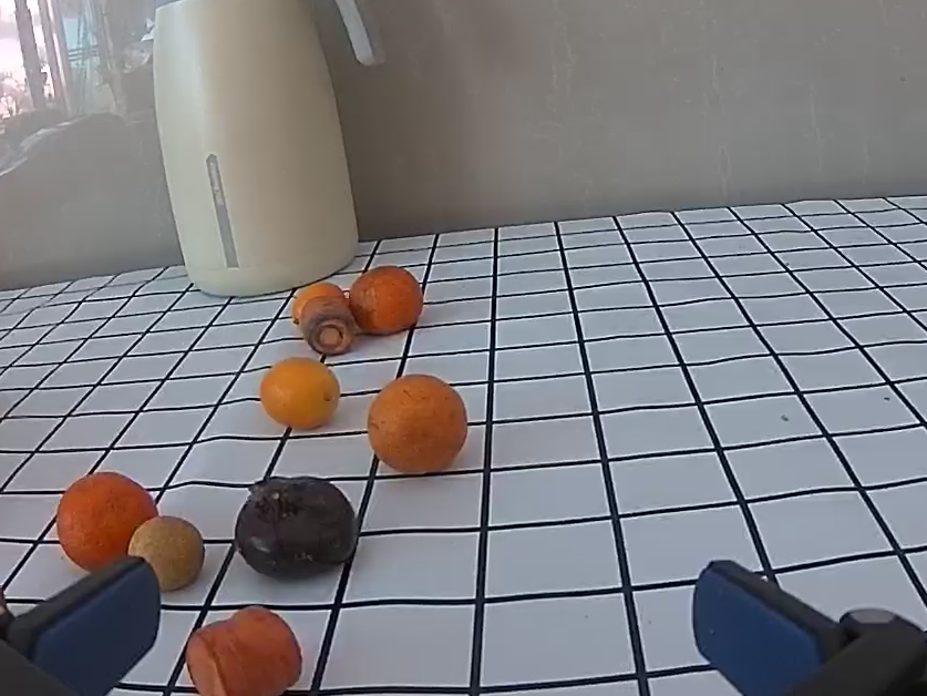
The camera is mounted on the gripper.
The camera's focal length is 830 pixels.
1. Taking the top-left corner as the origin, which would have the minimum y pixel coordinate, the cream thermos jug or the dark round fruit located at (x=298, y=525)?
the cream thermos jug
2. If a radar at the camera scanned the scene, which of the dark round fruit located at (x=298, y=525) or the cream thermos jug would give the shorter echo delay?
the dark round fruit
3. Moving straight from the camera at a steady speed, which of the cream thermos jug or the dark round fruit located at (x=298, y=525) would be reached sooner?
the dark round fruit
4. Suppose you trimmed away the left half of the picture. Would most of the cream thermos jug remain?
no
